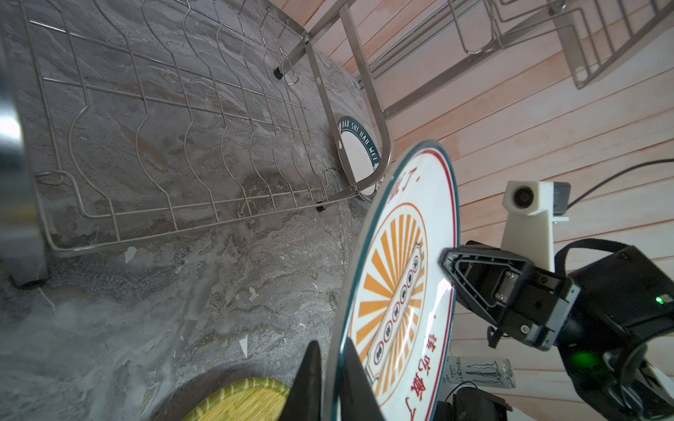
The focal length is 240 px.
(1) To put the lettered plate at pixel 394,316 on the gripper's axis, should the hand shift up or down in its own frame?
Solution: down
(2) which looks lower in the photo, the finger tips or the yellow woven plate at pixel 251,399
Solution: the yellow woven plate at pixel 251,399
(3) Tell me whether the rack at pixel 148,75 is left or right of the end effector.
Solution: left
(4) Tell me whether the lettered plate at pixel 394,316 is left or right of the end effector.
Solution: right
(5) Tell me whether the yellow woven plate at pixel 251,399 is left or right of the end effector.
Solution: left
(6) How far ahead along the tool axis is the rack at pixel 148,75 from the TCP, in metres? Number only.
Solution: 0.221
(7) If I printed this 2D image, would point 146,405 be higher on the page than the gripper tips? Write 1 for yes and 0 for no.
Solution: 0
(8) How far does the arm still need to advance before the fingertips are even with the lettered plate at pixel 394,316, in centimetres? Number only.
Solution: 4.8
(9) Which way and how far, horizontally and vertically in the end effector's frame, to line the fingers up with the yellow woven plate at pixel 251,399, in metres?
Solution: left: 0.072, down: 0.153
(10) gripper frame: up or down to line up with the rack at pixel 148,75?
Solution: up
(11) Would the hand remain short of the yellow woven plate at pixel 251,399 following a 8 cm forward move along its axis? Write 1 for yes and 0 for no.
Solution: 0
